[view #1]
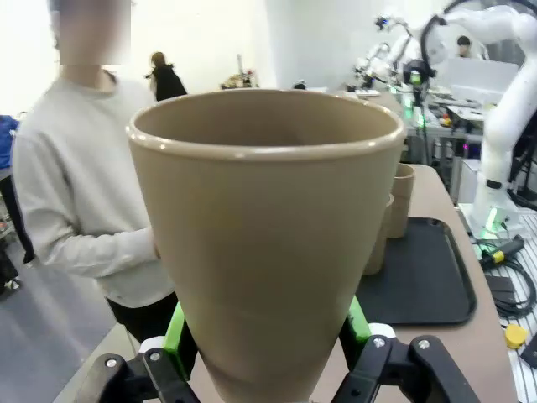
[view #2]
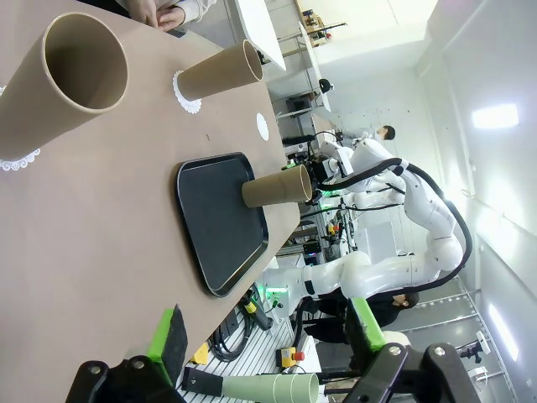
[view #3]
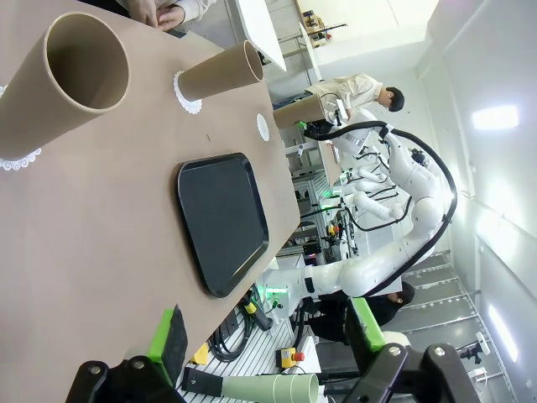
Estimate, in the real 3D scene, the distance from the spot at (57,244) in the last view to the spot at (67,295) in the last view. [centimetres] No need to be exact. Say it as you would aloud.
Six centimetres.
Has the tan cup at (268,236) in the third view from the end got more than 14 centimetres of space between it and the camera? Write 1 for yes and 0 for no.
0
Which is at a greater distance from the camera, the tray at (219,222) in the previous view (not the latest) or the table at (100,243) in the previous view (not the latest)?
The tray.
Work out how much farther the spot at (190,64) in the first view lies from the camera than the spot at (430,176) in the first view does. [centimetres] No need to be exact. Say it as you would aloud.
Three hundred fifty centimetres.
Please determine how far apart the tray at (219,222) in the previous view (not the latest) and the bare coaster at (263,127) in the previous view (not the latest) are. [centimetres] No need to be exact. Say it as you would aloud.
Forty-nine centimetres.
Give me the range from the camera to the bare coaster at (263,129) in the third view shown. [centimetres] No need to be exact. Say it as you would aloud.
Ninety-nine centimetres.
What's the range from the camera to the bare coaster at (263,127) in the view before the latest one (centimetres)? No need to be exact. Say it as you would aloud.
One hundred centimetres.
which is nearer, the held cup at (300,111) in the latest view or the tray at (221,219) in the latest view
The tray.
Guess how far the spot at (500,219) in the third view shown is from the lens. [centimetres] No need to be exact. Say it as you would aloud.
Two hundred ninety-two centimetres.
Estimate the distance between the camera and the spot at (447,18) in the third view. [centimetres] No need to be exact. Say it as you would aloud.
Three hundred centimetres.
